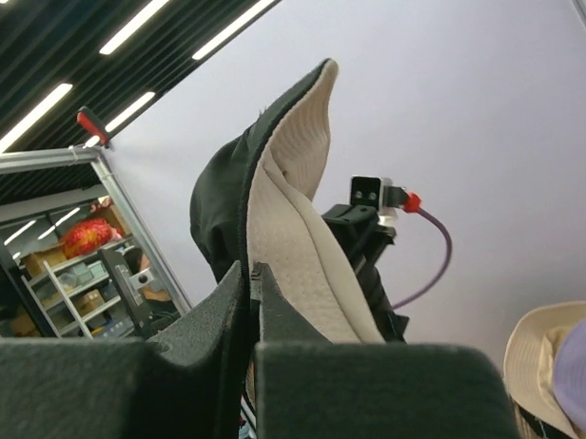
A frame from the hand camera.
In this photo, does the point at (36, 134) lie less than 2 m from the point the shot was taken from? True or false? false
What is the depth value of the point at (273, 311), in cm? I'd estimate 9.6 cm.
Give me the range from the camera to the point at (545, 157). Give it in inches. About 30.6 in from the camera.
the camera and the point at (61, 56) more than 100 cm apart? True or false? true
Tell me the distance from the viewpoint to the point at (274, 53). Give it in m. Looks like 0.860 m.
